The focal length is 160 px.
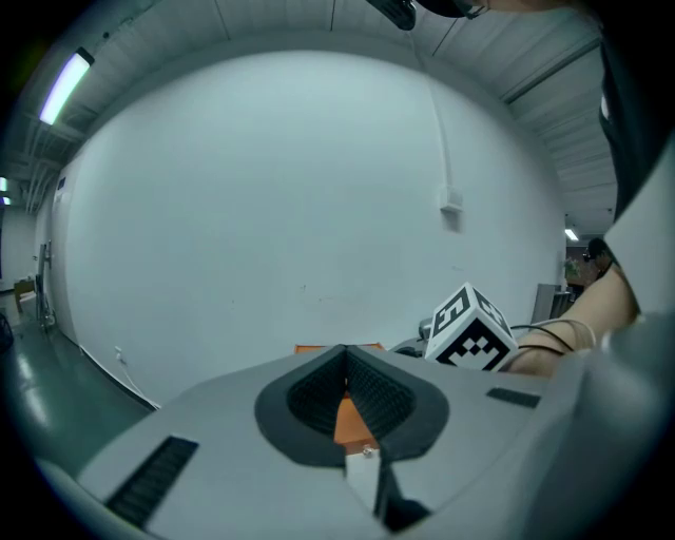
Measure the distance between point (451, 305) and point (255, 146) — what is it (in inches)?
27.61

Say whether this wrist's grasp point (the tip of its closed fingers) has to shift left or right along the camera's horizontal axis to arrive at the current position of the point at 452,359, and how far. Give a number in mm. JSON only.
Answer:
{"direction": "right", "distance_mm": 93}

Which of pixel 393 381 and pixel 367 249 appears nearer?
pixel 393 381

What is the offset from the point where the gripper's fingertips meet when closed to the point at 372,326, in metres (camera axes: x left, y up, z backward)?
(-0.110, -0.147, -0.425)

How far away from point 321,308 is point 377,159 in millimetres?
554

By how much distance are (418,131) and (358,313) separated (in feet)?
2.54

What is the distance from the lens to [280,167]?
0.46 metres

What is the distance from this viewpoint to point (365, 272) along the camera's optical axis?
519 millimetres

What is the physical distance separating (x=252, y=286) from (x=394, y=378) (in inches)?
20.56

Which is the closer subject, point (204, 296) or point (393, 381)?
point (393, 381)

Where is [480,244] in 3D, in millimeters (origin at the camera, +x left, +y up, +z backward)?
(-623, 112, -563)

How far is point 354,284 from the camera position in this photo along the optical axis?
1.700 ft

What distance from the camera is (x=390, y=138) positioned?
490 millimetres

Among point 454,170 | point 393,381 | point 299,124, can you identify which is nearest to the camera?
point 393,381

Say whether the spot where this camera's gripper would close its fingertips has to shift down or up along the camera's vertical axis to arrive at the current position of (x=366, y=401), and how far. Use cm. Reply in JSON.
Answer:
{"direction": "down", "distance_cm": 2.6}

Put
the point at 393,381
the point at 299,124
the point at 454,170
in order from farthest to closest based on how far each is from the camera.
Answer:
1. the point at 454,170
2. the point at 299,124
3. the point at 393,381

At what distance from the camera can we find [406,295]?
0.54 meters

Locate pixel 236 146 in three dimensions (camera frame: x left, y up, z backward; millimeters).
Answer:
(373, 451, -435)

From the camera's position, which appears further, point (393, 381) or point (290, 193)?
point (290, 193)

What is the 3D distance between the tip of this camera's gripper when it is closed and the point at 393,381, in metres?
0.05

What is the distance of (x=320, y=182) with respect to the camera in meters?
0.48

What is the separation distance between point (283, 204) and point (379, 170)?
349 millimetres

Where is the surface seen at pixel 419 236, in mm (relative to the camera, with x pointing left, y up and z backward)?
(-287, 117, -529)

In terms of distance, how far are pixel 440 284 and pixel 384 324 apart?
0.27 meters

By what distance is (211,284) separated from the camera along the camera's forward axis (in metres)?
0.47

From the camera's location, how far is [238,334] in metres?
0.49

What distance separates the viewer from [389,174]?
0.50 m
